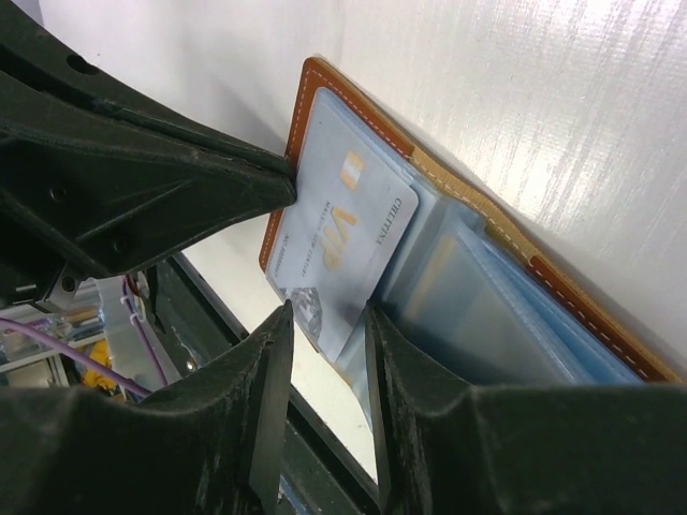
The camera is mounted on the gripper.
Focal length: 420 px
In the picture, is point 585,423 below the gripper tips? yes
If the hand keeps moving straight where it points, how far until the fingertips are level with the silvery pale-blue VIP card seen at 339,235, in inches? 0.8 in
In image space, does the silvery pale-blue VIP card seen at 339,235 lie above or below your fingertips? above
